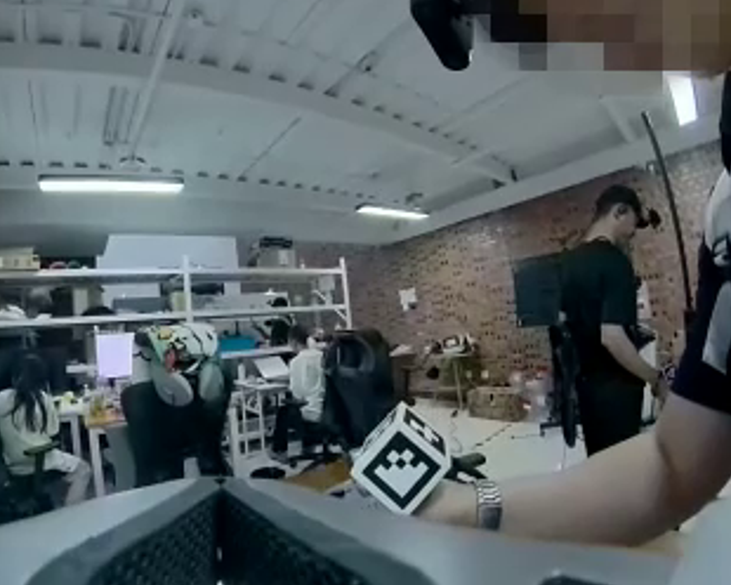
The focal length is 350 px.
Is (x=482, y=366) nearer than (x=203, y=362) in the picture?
No

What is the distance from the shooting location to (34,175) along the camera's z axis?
2178 millimetres

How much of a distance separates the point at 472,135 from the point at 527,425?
116.15 inches

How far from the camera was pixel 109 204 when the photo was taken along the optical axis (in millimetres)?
2906

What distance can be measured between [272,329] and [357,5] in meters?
2.857

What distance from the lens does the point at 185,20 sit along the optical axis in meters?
1.500

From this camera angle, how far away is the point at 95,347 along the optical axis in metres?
2.232

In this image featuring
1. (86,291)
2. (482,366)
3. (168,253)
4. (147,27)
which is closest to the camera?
(147,27)

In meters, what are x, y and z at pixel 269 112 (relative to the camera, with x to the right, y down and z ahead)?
(-0.660, -1.435, 2.614)

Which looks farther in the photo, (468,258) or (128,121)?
(468,258)

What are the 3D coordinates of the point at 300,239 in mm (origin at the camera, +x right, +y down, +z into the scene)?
(-779, -670, 4451)

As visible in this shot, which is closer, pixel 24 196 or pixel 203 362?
pixel 203 362

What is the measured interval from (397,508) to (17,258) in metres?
3.189

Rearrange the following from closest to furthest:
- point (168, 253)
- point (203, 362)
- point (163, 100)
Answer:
point (203, 362), point (163, 100), point (168, 253)

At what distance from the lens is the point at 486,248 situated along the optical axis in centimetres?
491.5

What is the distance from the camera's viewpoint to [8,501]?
3.841 ft

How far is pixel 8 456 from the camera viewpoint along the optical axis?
117.3 centimetres

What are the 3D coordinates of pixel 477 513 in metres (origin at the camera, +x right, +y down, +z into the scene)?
(0.112, 0.190, 0.306)

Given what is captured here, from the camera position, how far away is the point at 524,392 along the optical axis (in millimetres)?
3999

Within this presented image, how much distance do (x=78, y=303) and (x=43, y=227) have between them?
96.6 cm

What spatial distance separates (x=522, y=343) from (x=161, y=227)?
4.388 metres

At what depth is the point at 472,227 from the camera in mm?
5036

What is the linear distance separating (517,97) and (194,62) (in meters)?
2.607
